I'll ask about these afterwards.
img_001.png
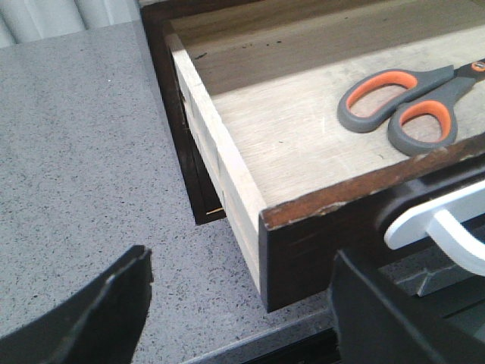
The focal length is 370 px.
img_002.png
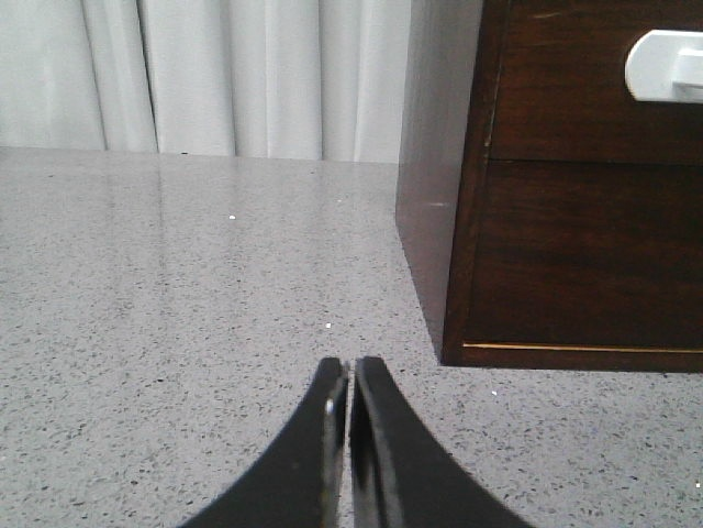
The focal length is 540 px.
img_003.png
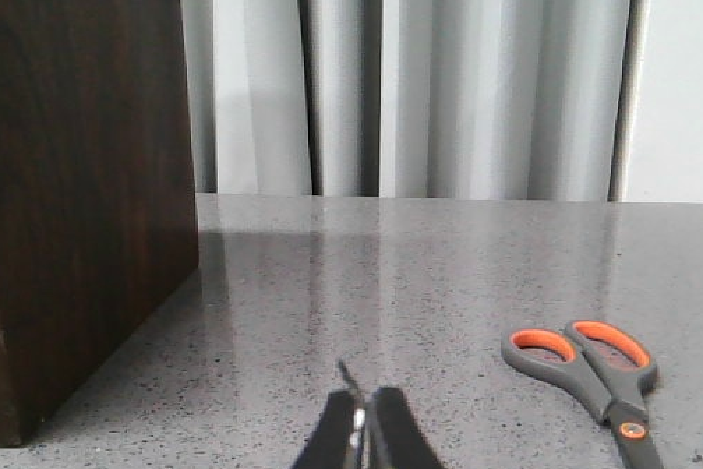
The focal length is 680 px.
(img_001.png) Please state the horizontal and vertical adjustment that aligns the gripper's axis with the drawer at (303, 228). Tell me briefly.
Jog 0.9 inches right and 0.1 inches up.
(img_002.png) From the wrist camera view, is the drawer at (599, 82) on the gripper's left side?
no
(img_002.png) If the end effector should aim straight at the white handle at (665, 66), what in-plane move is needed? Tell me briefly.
5.5 inches right and 2.4 inches up to line up with the white handle at (665, 66).
